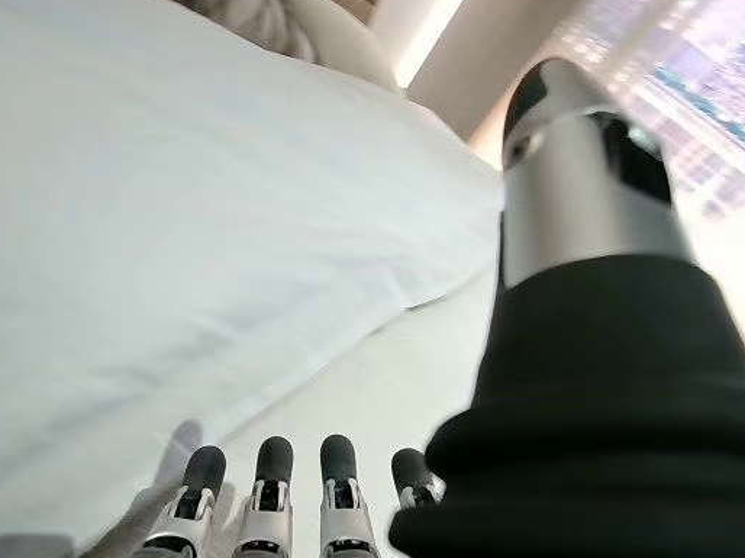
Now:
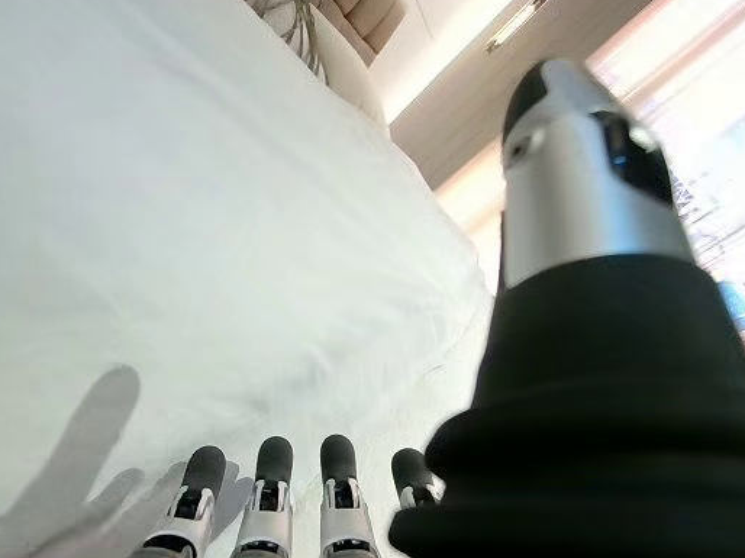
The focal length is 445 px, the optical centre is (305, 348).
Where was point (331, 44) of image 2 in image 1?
[318, 10]
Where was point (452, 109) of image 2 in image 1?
[476, 40]
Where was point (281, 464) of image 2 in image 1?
on the gripper
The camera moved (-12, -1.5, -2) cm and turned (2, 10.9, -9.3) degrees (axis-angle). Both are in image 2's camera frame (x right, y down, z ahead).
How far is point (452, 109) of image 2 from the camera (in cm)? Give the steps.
Same point in image 1: (476, 40)
Lens distortion: small
Without the rotation = (476, 40) rotated by (-2, -10.9, 9.3) degrees = (424, 102)
Parallax in x = 424 - 452 = -28 px
Pixels from centre = 424 - 305 = 119 px
Depth = (focal length × move right - pixels from centre × move ahead) / parallax = (445 × (-12) - 119 × (-2)) / (-28) = (-5340 - (-238)) / (-28) = -5102 / (-28) = 182.2 cm
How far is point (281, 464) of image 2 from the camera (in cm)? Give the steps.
Same point in image 1: it moves with the camera, so can't triangulate
Depth by eye ≈ 15.1 cm
